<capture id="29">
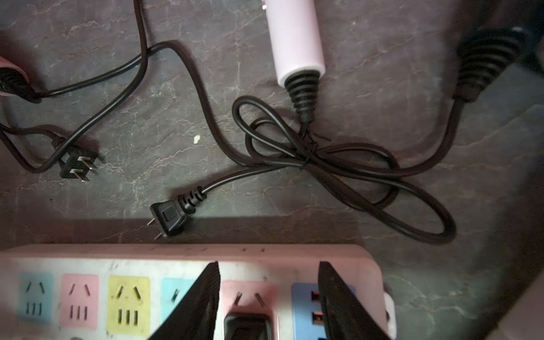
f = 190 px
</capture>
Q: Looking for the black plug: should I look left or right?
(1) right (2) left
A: (2)
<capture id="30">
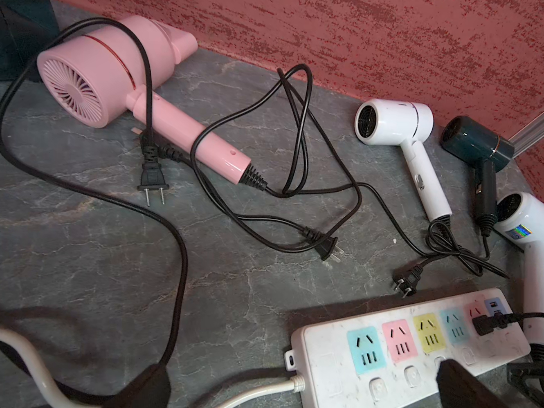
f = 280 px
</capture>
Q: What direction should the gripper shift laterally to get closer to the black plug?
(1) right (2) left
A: (1)
